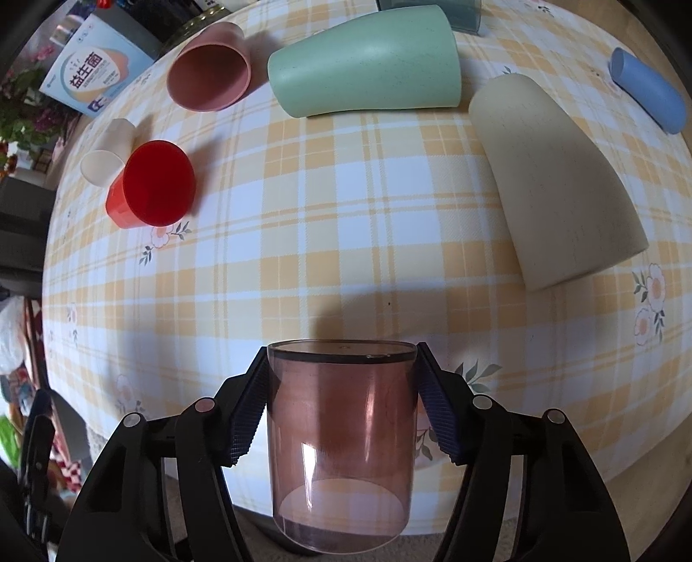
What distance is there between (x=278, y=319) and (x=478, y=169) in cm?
15.0

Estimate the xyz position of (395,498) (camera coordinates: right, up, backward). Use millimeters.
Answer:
(19, -76, -73)

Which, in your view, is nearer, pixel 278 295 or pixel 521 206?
pixel 521 206

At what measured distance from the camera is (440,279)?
0.446 ft

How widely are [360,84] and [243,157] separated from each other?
10.0cm

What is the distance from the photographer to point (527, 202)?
8.8 centimetres

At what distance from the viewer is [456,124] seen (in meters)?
0.139

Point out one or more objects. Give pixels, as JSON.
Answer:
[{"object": "see-through brown cup", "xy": [342, 445]}]

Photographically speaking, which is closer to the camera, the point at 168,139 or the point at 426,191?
the point at 426,191

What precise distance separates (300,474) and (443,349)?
95 mm

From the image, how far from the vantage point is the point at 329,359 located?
0.081 m

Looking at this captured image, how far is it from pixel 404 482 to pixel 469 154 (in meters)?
0.173

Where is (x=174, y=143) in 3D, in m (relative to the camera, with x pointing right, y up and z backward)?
(-0.162, 0.140, -0.195)

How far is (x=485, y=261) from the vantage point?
131 mm

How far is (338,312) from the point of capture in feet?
0.481

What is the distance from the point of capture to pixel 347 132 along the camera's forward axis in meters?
0.154

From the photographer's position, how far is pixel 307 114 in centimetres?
14.8
